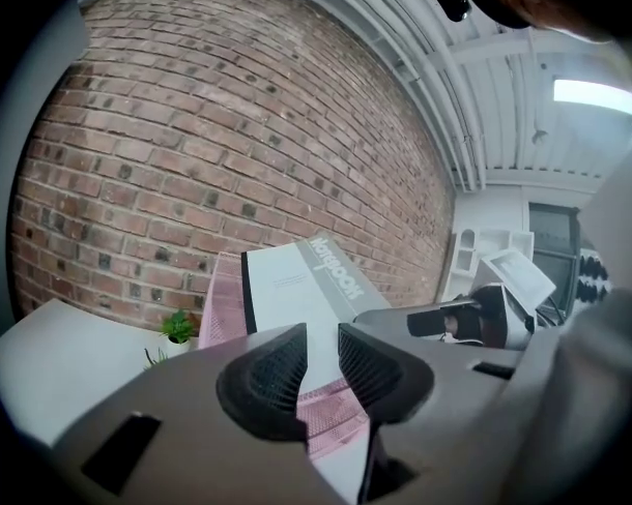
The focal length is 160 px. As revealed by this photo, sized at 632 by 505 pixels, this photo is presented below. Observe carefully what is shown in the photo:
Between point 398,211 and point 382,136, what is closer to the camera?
point 382,136

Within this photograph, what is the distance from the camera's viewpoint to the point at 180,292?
1.102ft

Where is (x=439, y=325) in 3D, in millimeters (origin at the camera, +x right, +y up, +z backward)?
(90, -54, -90)

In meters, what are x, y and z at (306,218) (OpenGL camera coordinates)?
(-0.033, 0.113, -0.513)

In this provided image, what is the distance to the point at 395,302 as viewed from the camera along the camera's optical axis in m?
1.018

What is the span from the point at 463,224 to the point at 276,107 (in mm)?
2603

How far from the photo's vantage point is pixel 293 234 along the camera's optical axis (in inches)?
19.68

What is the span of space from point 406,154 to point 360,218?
643mm

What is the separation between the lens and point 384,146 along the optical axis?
684mm

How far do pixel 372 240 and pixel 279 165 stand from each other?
1.758 ft

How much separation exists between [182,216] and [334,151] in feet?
1.762

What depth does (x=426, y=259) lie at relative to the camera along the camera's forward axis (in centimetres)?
126.0

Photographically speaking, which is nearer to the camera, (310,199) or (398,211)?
(310,199)

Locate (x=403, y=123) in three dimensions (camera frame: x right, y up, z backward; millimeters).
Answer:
(578, 855, -769)

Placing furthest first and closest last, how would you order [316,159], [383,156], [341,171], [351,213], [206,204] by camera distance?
[383,156] > [351,213] > [341,171] > [316,159] > [206,204]

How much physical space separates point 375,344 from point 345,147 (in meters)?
0.676

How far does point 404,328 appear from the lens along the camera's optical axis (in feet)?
0.330

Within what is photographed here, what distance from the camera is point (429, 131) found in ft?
3.442

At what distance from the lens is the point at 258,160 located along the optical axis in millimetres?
393

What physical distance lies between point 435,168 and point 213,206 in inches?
70.00

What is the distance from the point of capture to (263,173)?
0.409m

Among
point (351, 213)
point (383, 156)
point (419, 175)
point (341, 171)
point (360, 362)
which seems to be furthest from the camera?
point (419, 175)

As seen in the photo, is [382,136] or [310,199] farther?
[382,136]
